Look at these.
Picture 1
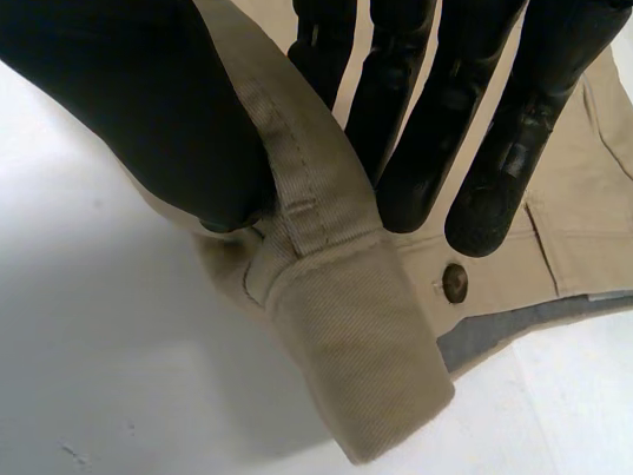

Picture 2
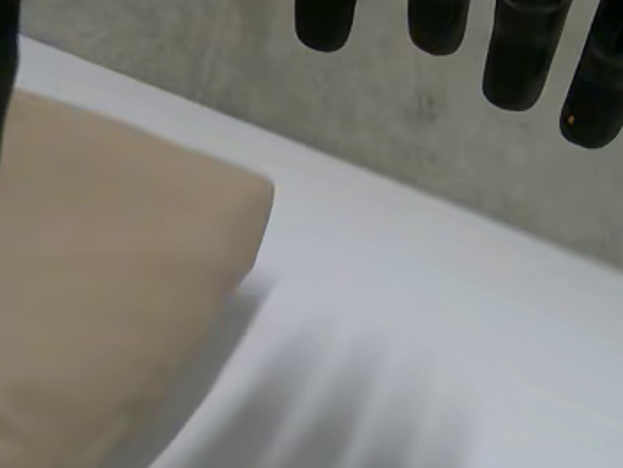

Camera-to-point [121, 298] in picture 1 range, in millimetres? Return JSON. {"result_mm": 156}
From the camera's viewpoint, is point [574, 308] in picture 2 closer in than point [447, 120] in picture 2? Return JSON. {"result": true}
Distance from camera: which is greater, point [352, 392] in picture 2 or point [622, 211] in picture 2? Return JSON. {"result": "point [622, 211] in picture 2"}
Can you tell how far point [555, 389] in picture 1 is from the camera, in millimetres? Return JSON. {"result_mm": 250}
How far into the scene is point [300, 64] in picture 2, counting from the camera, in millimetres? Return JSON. {"result_mm": 651}
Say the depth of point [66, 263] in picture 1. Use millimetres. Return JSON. {"result_mm": 152}
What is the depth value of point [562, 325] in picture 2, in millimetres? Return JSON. {"result_mm": 455}
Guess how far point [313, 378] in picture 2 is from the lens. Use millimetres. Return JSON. {"result_mm": 303}
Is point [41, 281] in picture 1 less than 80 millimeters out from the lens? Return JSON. {"result": false}
